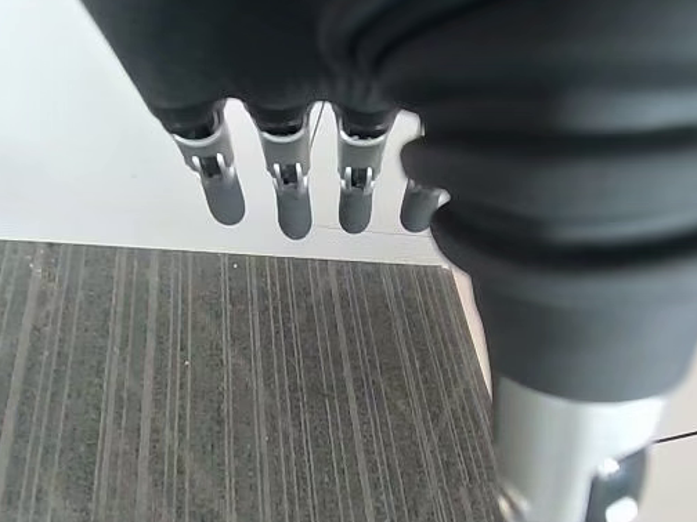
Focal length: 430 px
Tell me the distance from the viewpoint to the point at (623, 448). 5 centimetres.
Tell me the distance from the viewpoint to the point at (346, 196). 16 centimetres.
Tell me the distance from the viewpoint to the point at (29, 243). 67 centimetres.
Tell me the distance from the viewpoint to the point at (62, 35). 45 centimetres.
Tell me the distance from the viewpoint to the point at (262, 327). 70 centimetres.
Tell me the distance from the viewpoint to the point at (339, 104). 9 centimetres.
